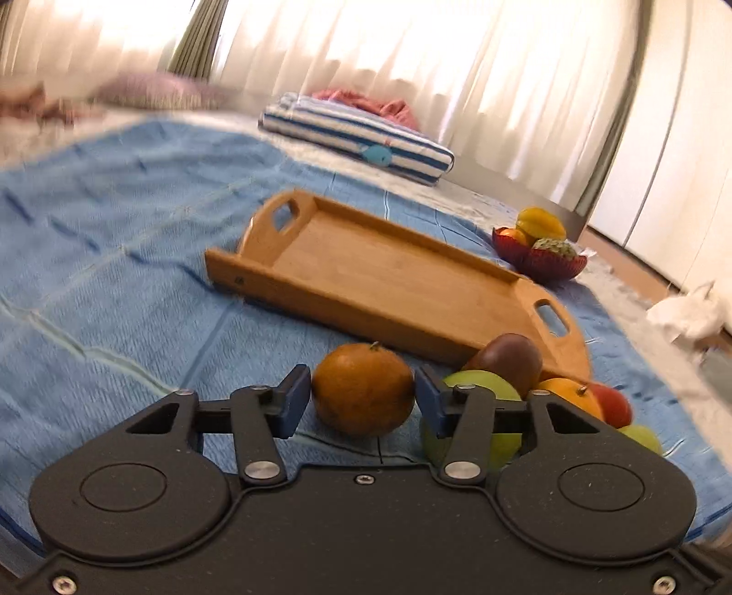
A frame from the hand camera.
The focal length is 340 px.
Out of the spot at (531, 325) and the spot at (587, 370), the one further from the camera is the spot at (531, 325).
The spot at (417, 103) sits 1.560 m from the camera.
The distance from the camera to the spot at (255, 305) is 0.235 m.
